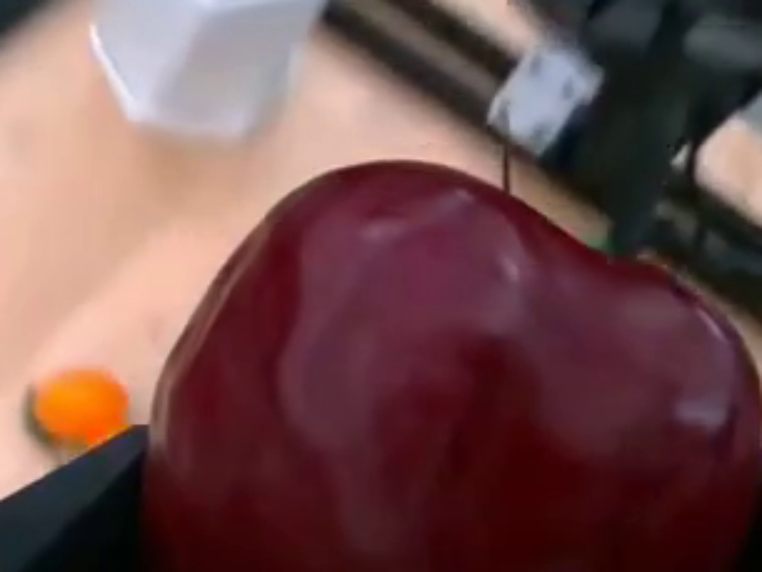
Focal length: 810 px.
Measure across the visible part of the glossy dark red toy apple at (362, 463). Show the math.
Actual size ≈ 6.1 cm
Edge pixels: (148, 463), (758, 463)
Size in pixels = 758 − 148 = 610 px
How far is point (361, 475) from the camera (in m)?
0.071
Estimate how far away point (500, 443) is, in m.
0.071
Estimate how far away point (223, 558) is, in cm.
7.6
